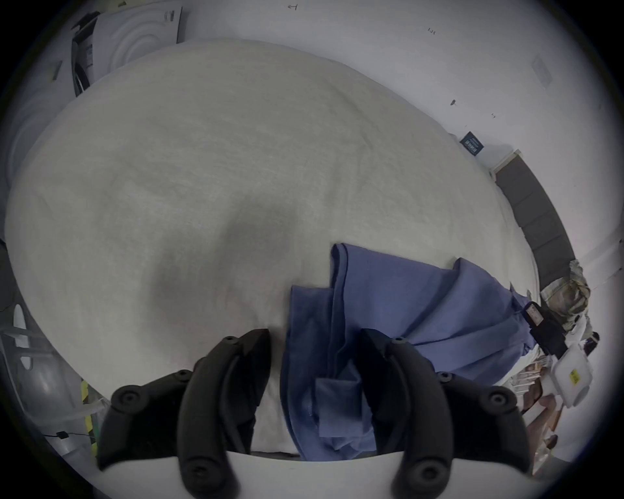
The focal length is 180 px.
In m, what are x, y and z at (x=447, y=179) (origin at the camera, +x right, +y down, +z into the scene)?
(0.276, -0.145, 0.297)

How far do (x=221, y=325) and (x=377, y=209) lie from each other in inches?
6.52

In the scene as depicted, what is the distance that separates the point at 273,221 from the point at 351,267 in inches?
2.54

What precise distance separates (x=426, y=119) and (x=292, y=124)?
0.75 metres

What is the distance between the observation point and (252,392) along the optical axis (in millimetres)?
74

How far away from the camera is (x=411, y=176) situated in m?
0.23

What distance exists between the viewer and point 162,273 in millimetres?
92

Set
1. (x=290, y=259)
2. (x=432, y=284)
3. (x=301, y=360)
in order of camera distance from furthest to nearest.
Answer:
(x=432, y=284)
(x=290, y=259)
(x=301, y=360)

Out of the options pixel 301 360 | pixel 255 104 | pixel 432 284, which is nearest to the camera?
pixel 301 360

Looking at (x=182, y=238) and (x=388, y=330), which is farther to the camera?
(x=388, y=330)

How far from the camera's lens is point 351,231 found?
0.15 meters

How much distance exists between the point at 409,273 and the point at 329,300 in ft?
0.25

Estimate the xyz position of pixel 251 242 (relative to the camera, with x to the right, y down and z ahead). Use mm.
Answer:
(-41, -5, 120)

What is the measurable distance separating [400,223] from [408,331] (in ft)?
0.36

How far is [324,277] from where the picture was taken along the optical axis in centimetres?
12.9

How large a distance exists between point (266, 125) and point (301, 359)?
221 millimetres

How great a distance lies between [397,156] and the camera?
242 millimetres

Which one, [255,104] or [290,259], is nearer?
[290,259]

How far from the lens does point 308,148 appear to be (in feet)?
0.58

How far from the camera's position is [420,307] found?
5.57 inches

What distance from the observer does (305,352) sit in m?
0.10

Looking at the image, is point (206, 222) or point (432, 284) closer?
point (206, 222)

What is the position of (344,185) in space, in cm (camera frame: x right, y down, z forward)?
(3.1, -6.3, 17.1)
